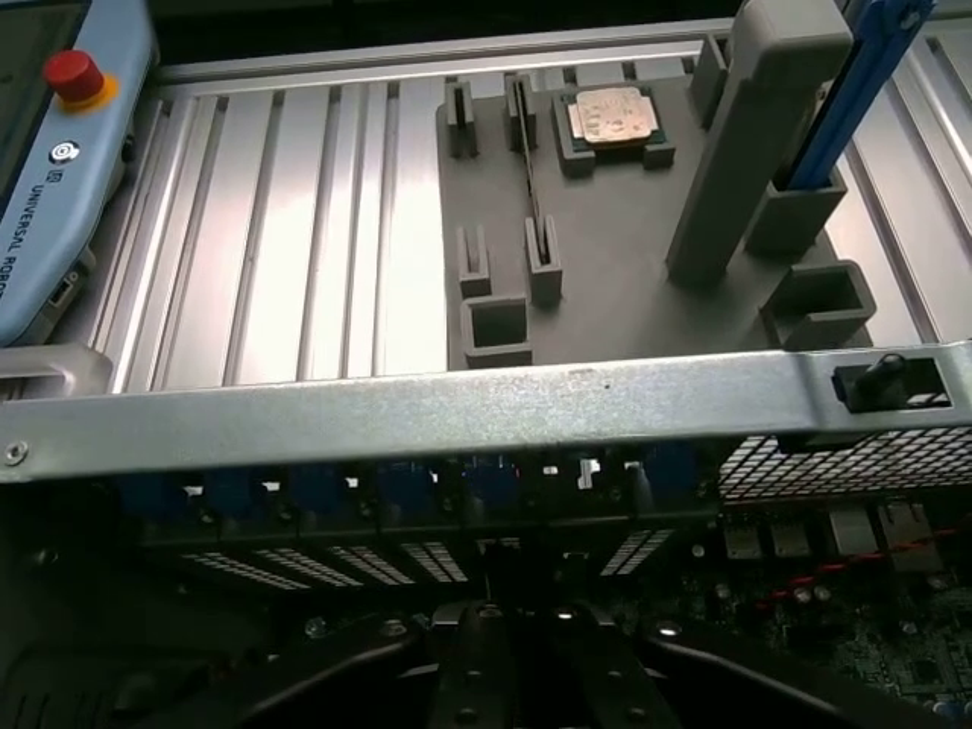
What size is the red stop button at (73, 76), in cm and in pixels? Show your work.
True span ≈ 2.7 cm
Edges: (55, 92), (92, 61)
Span in pixels = √((92 − 55)² + (92 − 61)²) = 48 px
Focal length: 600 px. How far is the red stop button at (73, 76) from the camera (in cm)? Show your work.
Distance from the camera = focal length × true span / span in pixels = 600 × 2.7 / 48 = 33.8 cm
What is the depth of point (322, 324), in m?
0.327
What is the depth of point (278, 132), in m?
0.400
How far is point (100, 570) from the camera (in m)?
0.144
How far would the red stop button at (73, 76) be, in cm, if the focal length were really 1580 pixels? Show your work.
Distance from the camera = focal length × true span / span in pixels = 1580 × 2.7 / 48 = 88.9 cm
